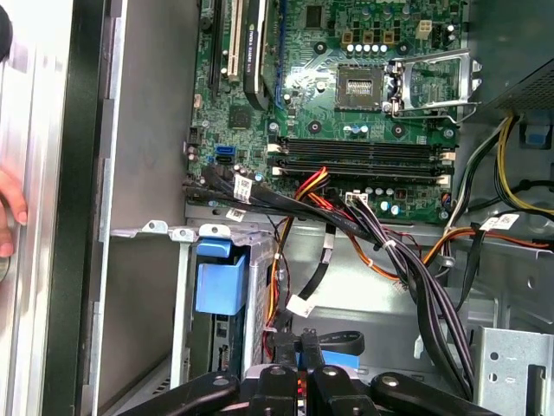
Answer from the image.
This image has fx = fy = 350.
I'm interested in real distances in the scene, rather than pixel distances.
measured distance point <37, 87> to point <473, 131>: 452 mm
point <537, 224> camera distance: 276 mm
larger camera distance point <300, 34> or point <37, 87>: point <37, 87>
closest between point <462, 269> and point <348, 315>: point <462, 269>
point <514, 338> depth value: 160 mm
